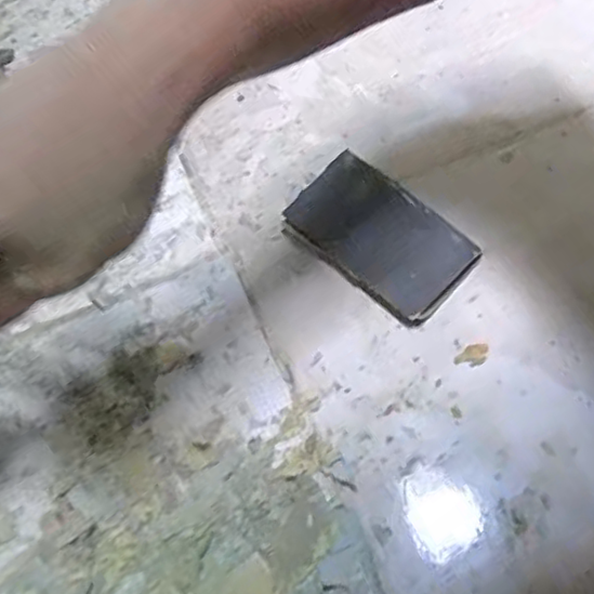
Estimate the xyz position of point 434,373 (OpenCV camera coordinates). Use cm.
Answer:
(7.9, 4.3, 39.1)

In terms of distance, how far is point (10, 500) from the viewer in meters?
0.387

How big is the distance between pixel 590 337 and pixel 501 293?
0.057 m

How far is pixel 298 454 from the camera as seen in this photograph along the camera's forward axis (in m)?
0.380

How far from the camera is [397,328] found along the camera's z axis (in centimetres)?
40.8

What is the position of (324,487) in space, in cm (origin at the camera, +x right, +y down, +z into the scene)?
(1.6, 9.8, 36.9)

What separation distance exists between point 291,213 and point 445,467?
0.180 metres

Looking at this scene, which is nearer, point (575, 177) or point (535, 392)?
point (535, 392)

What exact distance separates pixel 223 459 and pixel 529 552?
164mm

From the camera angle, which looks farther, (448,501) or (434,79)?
(434,79)

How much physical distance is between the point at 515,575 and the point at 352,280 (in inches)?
7.19

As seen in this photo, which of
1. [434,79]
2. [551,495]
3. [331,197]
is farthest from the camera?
[434,79]

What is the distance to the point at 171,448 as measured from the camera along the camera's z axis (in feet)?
1.279

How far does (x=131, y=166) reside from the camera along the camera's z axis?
21.8cm

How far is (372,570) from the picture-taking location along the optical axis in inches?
13.71

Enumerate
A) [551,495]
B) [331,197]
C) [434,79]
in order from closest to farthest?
[551,495]
[331,197]
[434,79]

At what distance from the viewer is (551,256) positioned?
0.417 m

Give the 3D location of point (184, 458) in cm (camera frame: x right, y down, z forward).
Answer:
(-5.8, 8.5, 38.6)

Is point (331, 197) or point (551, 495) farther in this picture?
point (331, 197)

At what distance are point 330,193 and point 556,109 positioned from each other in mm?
186

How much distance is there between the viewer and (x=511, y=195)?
17.27 inches

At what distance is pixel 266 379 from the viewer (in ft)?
1.326

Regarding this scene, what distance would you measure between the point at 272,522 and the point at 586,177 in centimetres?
29.5
